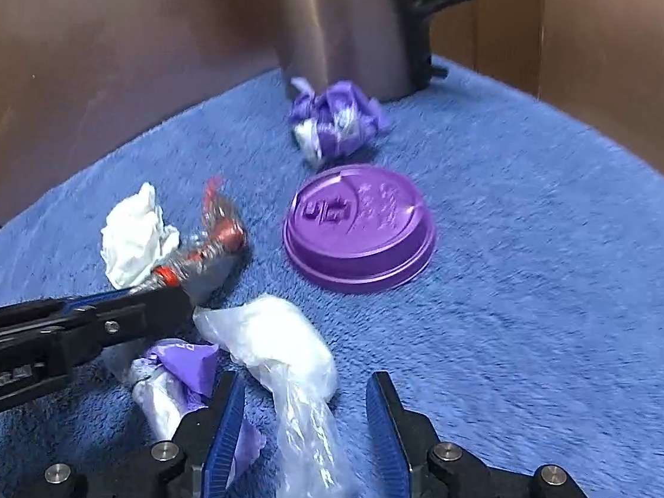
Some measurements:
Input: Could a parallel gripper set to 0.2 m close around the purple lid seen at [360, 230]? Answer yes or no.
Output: yes
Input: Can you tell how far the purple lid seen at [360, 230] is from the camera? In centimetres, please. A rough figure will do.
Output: 18 cm
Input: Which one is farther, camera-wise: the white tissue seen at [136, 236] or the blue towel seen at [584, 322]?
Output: the white tissue
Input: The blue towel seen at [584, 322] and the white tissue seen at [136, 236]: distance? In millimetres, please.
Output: 253 mm
